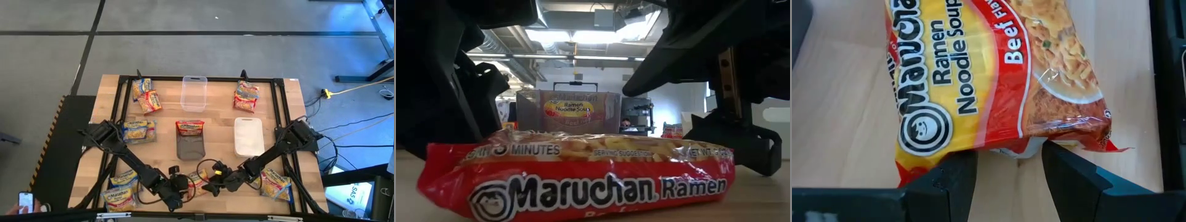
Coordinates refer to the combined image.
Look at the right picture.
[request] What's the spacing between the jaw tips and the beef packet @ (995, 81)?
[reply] 0.040m.
